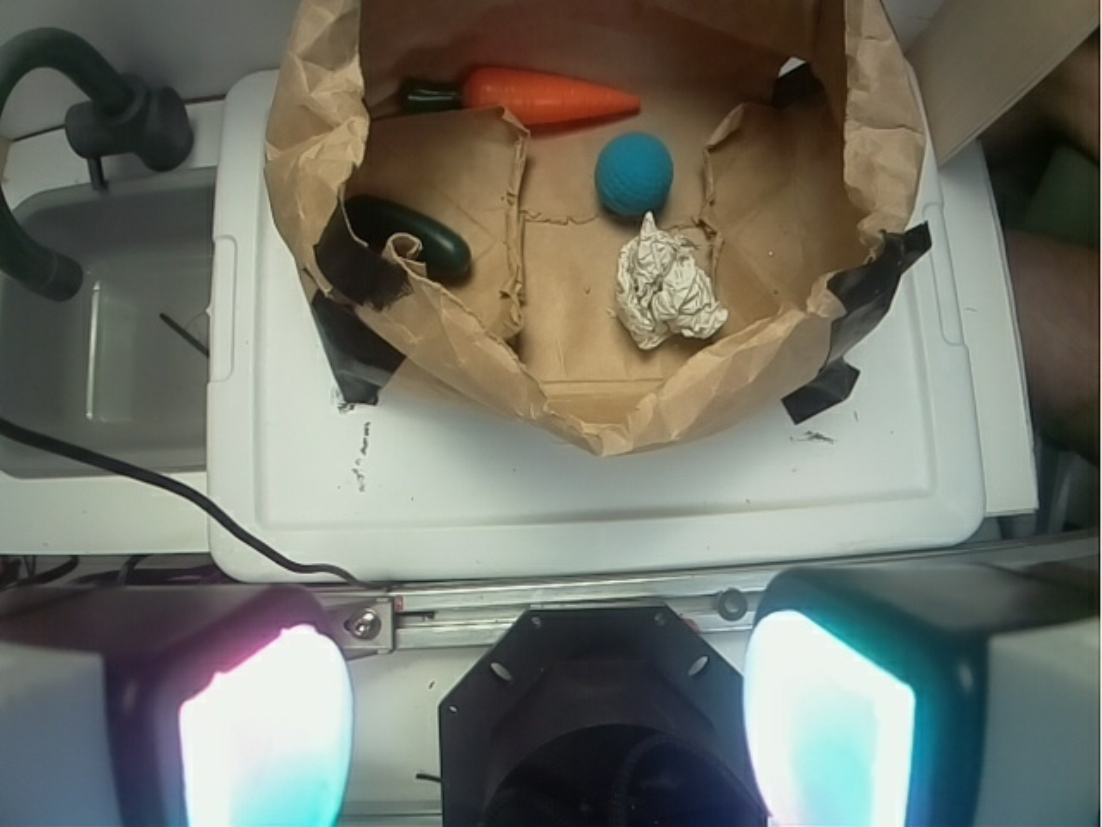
Q: Hey, how wide's the blue ball at x=636, y=171? Answer in mm. Use a full sentence.
A: Edge to edge, the blue ball at x=636, y=171 spans 38 millimeters.
Q: Estimate, in the real 3D scene, the distance from the carrot at x=546, y=97 to the blue ball at x=636, y=171. Answer in mm. Use a full sentence.
A: The distance from the carrot at x=546, y=97 to the blue ball at x=636, y=171 is 68 millimeters.
